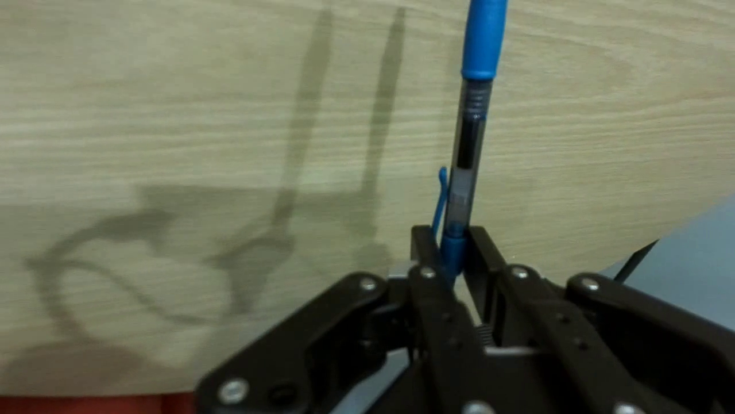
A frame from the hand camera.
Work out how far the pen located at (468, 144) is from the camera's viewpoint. 146 mm
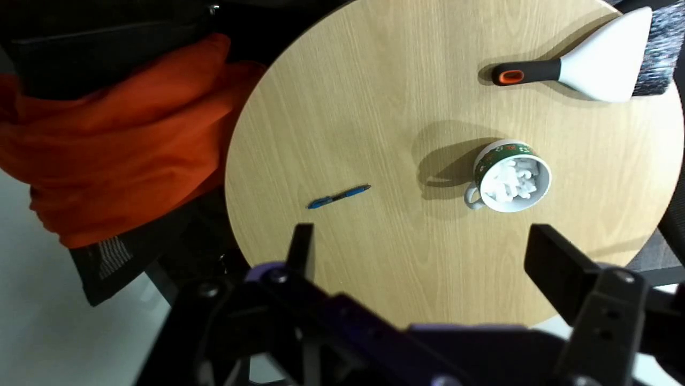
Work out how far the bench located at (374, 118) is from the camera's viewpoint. 708 mm
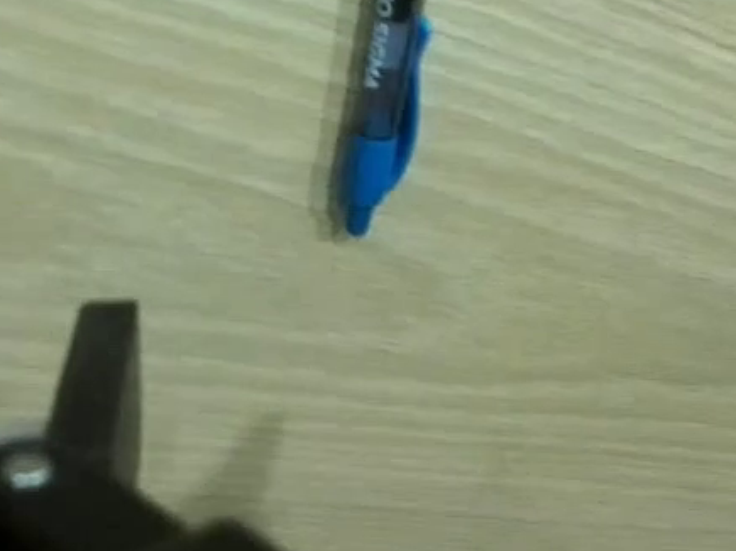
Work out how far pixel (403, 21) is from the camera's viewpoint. 255 mm
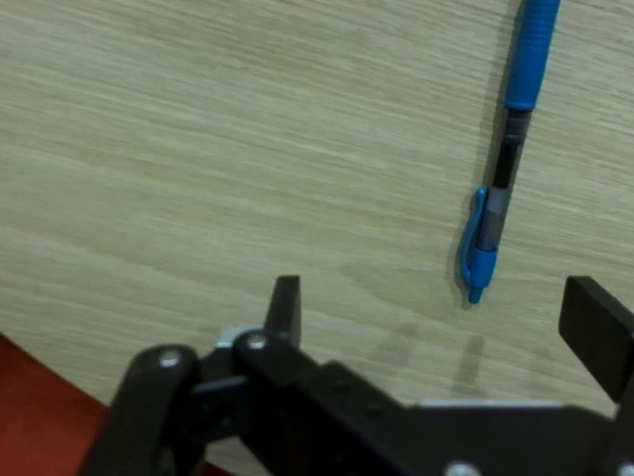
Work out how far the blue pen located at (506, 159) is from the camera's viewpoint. 182 mm
